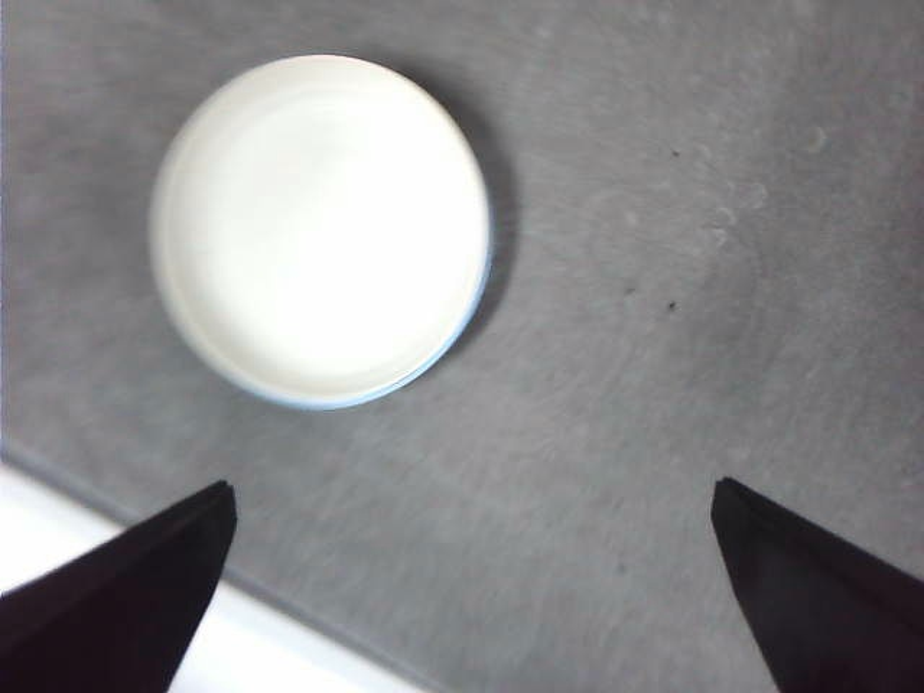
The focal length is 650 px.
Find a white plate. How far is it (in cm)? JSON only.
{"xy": [322, 234], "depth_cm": 40.5}
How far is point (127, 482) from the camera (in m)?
0.432
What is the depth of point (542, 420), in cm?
37.5
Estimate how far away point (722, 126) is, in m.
0.367
